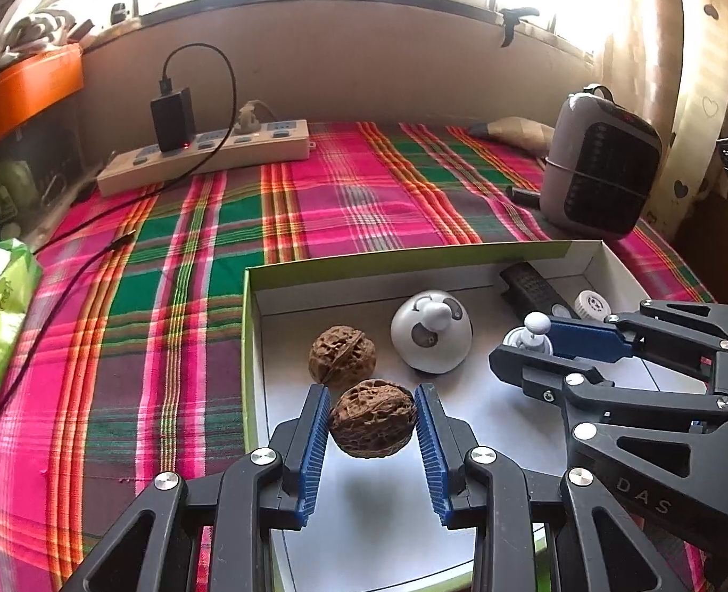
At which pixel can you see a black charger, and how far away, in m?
[173, 120], 0.270 m

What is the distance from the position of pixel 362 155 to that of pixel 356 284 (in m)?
0.22

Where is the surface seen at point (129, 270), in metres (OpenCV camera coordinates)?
(-0.172, -0.021, 0.196)

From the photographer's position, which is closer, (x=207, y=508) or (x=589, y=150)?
(x=207, y=508)

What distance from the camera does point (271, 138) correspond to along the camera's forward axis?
305 millimetres

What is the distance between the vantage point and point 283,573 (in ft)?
0.28

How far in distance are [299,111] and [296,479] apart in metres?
0.48

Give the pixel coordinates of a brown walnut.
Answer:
[372, 418]

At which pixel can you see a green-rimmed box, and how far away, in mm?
(403, 263), 169 mm

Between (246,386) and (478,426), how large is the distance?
0.337ft

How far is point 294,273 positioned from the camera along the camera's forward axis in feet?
0.52

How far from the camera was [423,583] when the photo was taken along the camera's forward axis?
0.285 ft

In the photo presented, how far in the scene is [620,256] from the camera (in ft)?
0.83

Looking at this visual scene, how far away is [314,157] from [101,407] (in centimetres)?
30.3

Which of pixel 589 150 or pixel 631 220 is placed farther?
pixel 631 220

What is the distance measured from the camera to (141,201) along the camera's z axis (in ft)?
0.88

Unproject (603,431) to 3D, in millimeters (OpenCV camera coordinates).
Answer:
(73, 40, 73)

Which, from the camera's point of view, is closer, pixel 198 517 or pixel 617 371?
pixel 198 517

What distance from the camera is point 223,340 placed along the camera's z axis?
162 mm

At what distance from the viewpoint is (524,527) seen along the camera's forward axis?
0.05 m

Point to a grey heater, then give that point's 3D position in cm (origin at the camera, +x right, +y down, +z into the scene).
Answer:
(600, 177), at (20.2, -10.5, 21.5)
